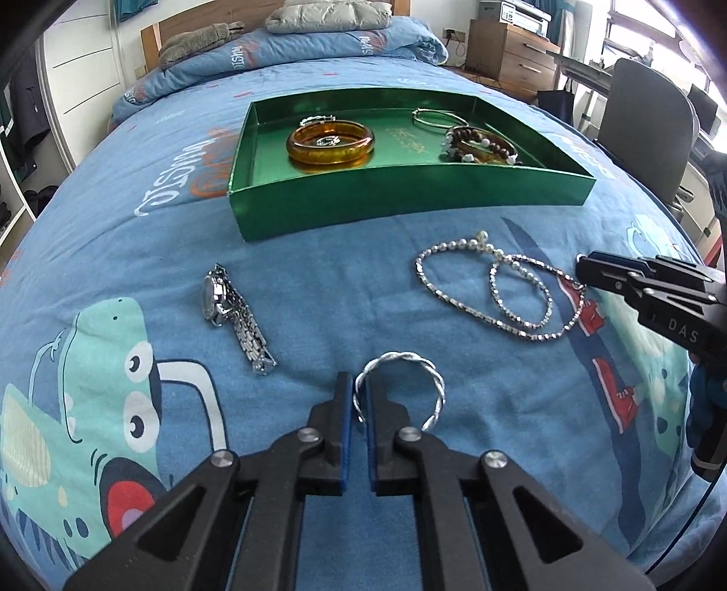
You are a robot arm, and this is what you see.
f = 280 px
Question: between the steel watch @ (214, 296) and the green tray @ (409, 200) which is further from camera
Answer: The green tray.

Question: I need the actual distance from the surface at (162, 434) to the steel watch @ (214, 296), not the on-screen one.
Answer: About 7.4 centimeters.

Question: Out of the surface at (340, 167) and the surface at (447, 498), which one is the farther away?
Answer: The surface at (340, 167).

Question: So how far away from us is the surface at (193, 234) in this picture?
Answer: About 16.0 centimeters.

